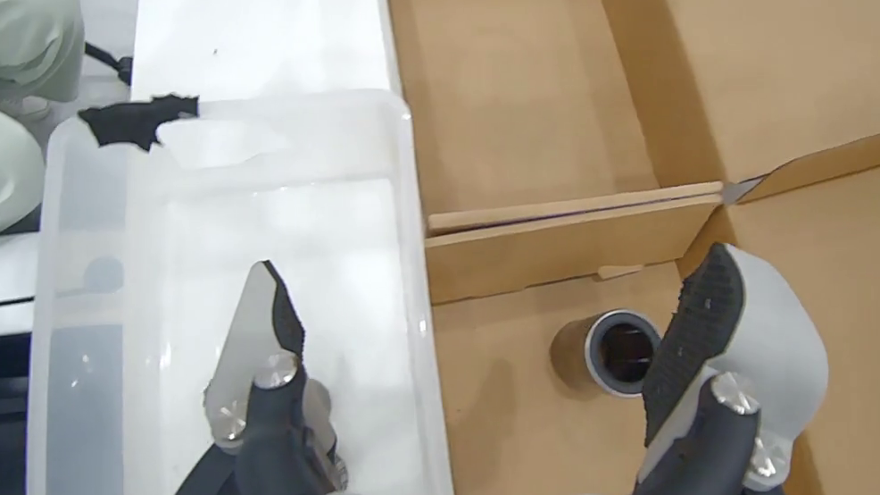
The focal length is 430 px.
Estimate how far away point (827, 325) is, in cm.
24.8
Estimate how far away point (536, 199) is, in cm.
34.0
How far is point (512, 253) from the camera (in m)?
0.277
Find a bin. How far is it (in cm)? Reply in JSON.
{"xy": [221, 222], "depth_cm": 31.3}
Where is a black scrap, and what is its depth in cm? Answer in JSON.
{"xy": [136, 119], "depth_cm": 23.0}
